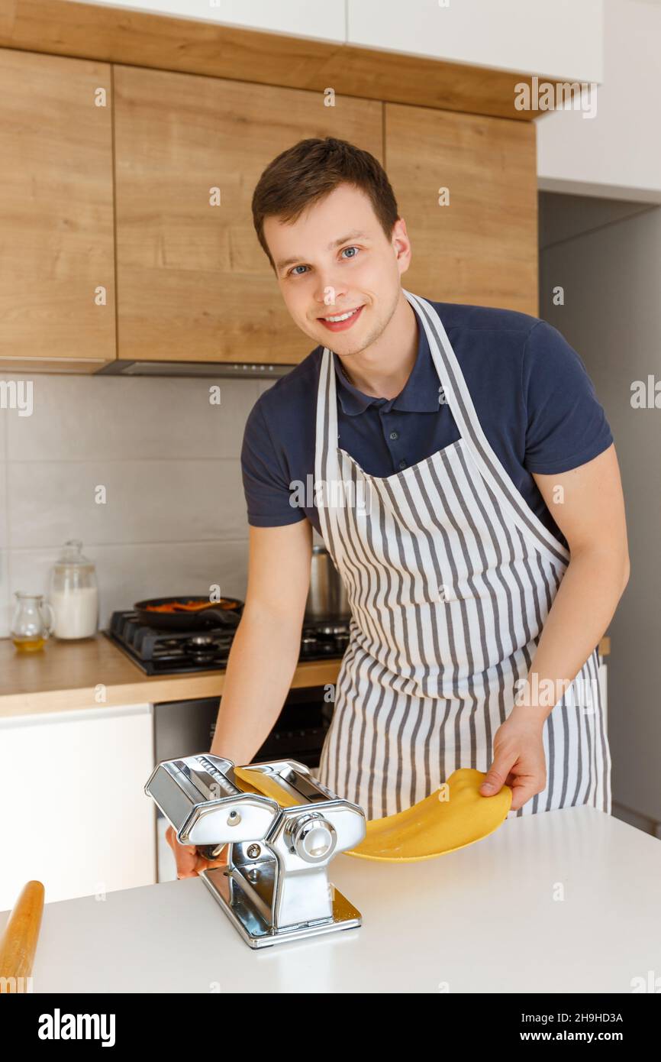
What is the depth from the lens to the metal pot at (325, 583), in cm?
215.4
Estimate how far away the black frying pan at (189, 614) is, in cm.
188.8
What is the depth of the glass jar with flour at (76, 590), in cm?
201.4
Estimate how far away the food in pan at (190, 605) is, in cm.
199.2
